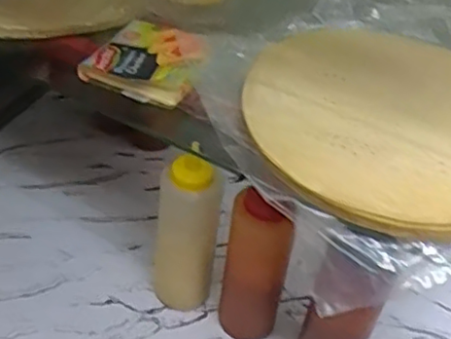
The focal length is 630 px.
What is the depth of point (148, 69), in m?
0.54
